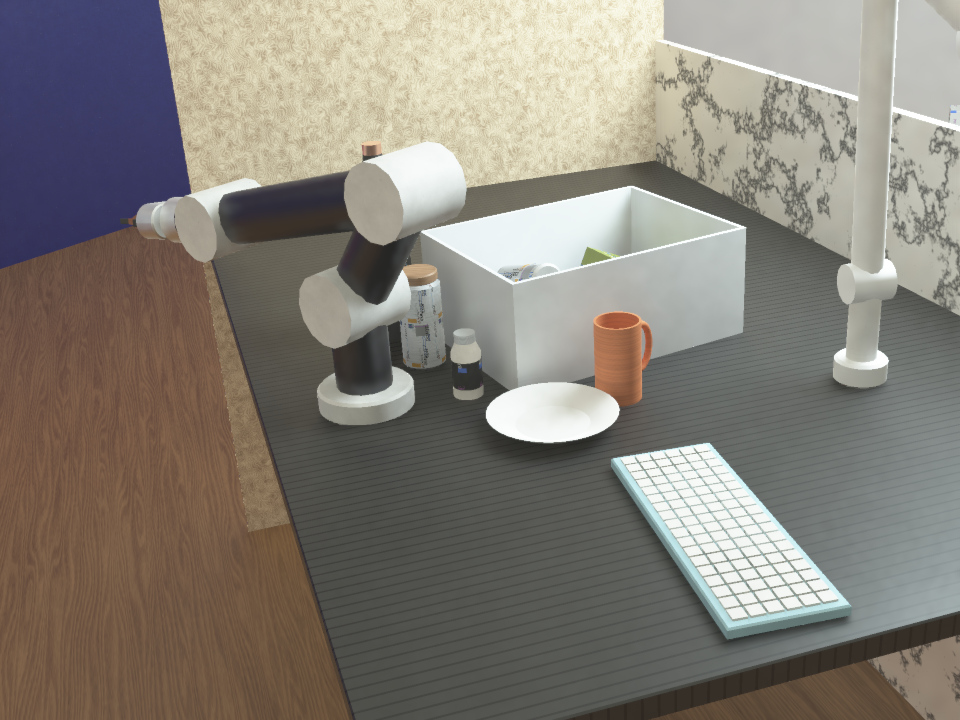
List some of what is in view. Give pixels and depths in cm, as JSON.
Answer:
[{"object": "mug", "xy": [620, 355], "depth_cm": 156.3}, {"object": "bottle", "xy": [466, 365], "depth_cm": 162.2}]

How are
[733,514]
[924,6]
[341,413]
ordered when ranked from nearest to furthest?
1. [733,514]
2. [341,413]
3. [924,6]

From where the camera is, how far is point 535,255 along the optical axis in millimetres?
1929

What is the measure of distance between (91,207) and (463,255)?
12.730 ft

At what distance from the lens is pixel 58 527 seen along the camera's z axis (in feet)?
9.547

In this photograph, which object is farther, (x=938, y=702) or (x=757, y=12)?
(x=757, y=12)

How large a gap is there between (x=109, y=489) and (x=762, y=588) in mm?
2291

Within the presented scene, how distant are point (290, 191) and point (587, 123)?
1.271 metres

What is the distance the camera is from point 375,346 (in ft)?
5.177

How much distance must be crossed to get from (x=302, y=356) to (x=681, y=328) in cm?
59.0

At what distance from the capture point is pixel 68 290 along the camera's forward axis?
456.4cm

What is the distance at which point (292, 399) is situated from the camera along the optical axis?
168.3cm

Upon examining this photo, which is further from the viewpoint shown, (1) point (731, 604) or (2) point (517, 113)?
(2) point (517, 113)

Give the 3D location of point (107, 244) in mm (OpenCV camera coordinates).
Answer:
(-1636, -507, 5094)

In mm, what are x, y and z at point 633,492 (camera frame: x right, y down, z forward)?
(180, 155, 1361)

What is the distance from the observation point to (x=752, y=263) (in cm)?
208.4

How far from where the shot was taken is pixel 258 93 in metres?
2.453

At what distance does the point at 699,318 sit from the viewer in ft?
5.743
